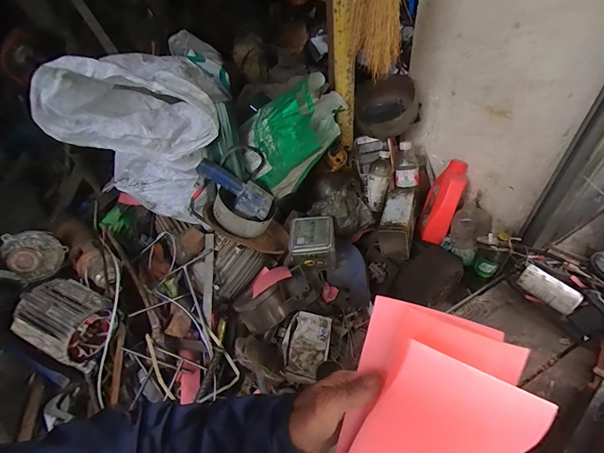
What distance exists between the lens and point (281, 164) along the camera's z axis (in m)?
0.796

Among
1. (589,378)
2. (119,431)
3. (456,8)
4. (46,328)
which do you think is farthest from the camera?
(46,328)

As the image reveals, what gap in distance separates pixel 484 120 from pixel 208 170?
68.4cm

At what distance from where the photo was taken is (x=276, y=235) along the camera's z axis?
3.283 feet

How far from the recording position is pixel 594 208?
655mm

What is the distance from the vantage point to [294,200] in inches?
47.57

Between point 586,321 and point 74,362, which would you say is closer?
point 586,321

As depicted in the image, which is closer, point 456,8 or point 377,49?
point 377,49

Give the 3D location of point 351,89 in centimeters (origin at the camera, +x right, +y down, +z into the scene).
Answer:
(12.5, -34.6, 81.5)

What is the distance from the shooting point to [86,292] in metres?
0.845

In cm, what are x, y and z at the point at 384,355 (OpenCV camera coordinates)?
(8.2, 12.7, 31.9)

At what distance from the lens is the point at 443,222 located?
2.882 ft

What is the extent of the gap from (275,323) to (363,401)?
576 mm

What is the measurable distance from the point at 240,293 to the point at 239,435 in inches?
23.94

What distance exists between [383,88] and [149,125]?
2.165ft

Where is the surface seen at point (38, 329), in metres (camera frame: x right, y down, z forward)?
(-0.659, 0.258, 0.804)

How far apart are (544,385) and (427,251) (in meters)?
0.491

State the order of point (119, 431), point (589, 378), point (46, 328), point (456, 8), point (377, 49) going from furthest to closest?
point (46, 328)
point (456, 8)
point (377, 49)
point (589, 378)
point (119, 431)

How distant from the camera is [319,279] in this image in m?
0.903

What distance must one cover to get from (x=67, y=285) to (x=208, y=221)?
412mm

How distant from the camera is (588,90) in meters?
0.580

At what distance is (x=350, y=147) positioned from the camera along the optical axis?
0.942 meters

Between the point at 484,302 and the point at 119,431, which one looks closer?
the point at 119,431
